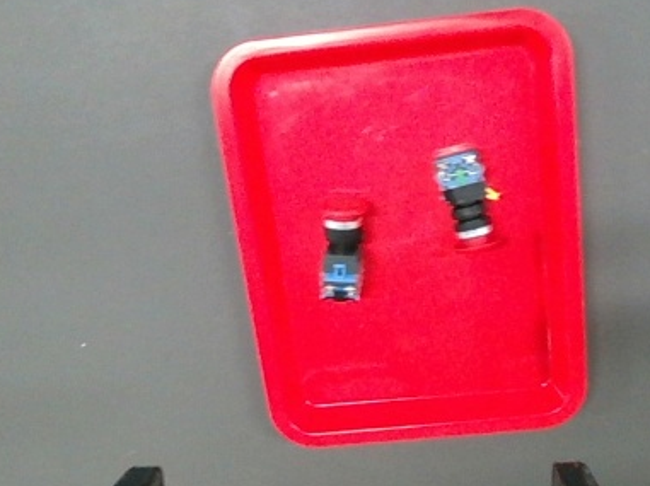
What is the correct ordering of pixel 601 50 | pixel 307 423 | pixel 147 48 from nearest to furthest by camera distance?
pixel 601 50, pixel 147 48, pixel 307 423

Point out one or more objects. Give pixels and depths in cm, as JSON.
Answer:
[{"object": "red tray", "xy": [536, 328], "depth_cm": 53.9}]

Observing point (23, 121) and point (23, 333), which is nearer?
point (23, 121)

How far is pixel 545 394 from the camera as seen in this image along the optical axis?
1.778ft

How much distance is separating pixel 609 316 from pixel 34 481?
0.547 m

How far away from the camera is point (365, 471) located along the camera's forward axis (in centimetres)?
59.6

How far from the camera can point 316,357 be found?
0.573 metres

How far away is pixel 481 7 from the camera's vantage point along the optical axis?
489mm

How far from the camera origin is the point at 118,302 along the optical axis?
0.590 metres

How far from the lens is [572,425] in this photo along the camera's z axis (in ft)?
1.827

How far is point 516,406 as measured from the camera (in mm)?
544

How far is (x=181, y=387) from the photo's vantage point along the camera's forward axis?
0.601 metres

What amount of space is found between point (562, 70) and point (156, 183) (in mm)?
331

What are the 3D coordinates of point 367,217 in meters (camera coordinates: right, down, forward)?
(0.036, -0.020, 0.538)

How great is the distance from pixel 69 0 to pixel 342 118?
0.227 metres

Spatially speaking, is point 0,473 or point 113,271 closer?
point 113,271

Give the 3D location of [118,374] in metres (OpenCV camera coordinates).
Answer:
(-0.181, 0.117, 0.606)

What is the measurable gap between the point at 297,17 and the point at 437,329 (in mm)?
274
